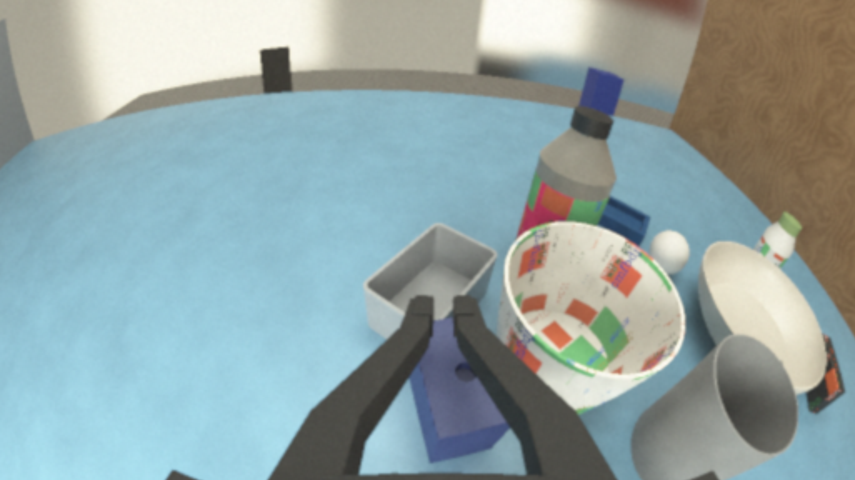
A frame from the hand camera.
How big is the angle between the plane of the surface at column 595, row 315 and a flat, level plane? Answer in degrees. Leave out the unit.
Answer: 81
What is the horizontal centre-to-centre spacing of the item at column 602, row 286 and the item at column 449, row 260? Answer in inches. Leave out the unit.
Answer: 3.8
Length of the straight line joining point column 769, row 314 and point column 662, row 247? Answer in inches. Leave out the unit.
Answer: 6.8
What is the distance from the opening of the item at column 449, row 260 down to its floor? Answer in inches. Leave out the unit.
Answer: 1.5
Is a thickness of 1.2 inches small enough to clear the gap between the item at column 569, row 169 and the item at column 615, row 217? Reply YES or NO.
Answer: YES.
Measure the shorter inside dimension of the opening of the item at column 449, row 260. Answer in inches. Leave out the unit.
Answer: 1.9
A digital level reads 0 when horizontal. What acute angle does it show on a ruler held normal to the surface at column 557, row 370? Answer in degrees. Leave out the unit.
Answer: 7
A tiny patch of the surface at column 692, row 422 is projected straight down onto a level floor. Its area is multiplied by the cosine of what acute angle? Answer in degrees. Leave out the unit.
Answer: 90
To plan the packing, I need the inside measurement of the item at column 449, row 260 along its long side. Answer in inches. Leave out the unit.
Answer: 3.1
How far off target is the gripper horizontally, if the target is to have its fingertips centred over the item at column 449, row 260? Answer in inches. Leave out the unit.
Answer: 2.4
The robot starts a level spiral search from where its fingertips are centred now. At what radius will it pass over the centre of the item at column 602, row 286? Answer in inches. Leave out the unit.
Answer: 3.3
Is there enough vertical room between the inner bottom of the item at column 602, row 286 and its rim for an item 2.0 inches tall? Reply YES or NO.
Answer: YES.
